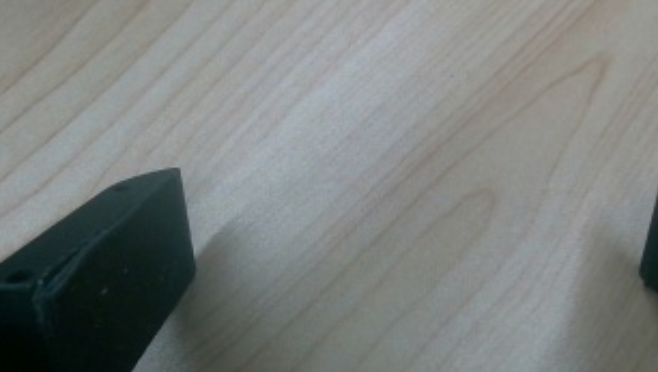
<question>Depth estimate for the point at (323,334), please.</question>
<answer>about 0.098 metres</answer>
<question>The point at (394,364) vs the point at (512,37), which is nearer the lens?</question>
<answer>the point at (394,364)</answer>
<question>In this picture, how far from the camera is the point at (347,342)?</question>
<answer>about 0.097 metres</answer>
<question>I need the actual distance from the point at (323,334) to the point at (147,366), not the on-screen one.</question>
<answer>about 0.037 metres</answer>
<question>Which object, the point at (375,289) or the point at (555,26), has more distance to the camera?</question>
<answer>the point at (555,26)</answer>
